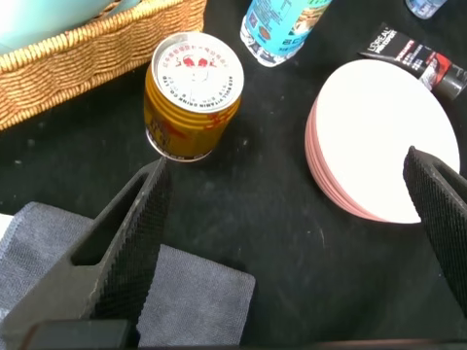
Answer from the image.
The can located at <196, 77> is roughly 6.0 cm across.
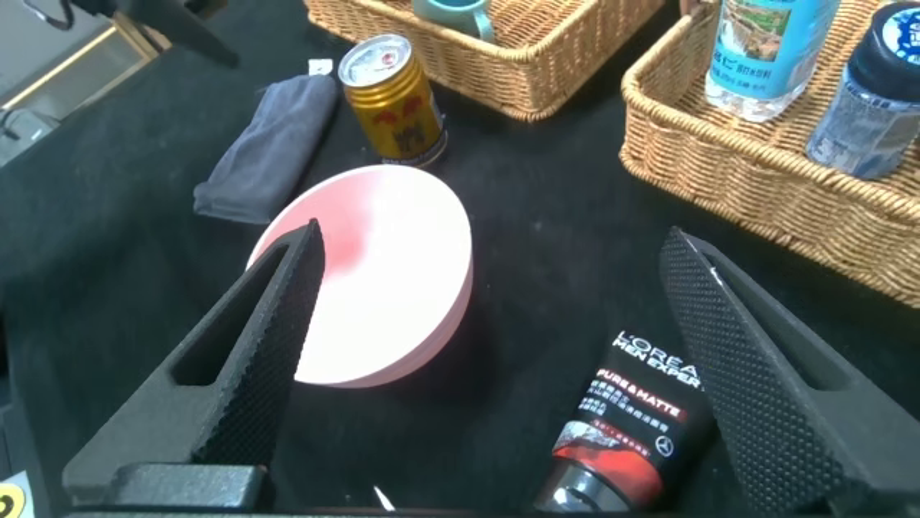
The gold-yellow can located at <381, 74> is roughly 6.1 cm across.
